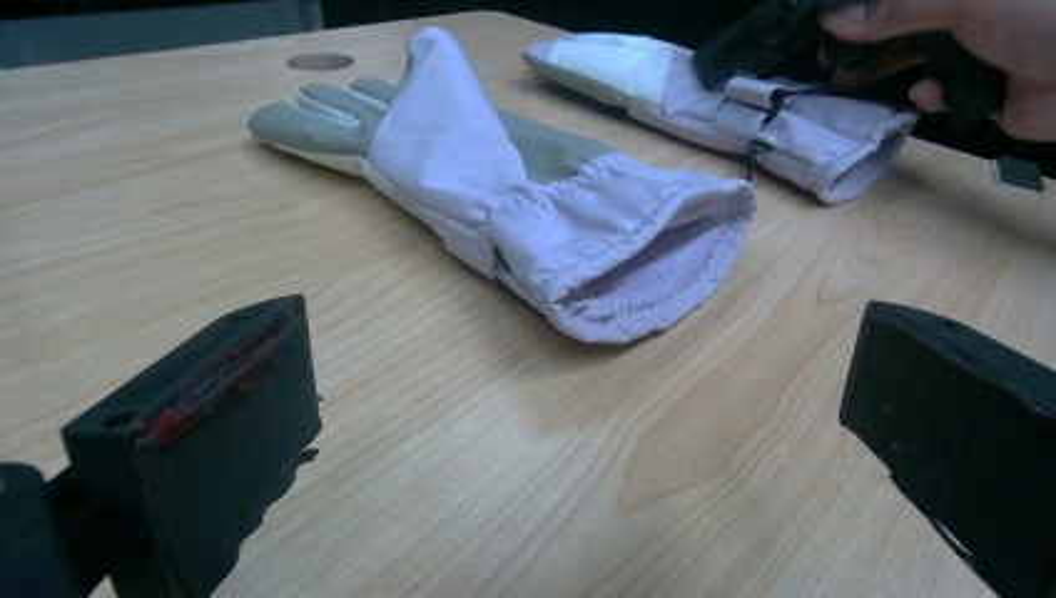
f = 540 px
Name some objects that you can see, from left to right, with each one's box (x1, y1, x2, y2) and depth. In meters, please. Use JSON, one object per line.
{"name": "white and gray glove", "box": [249, 27, 755, 344], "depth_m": 0.175}
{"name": "white and gray glove", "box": [523, 32, 917, 204], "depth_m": 0.274}

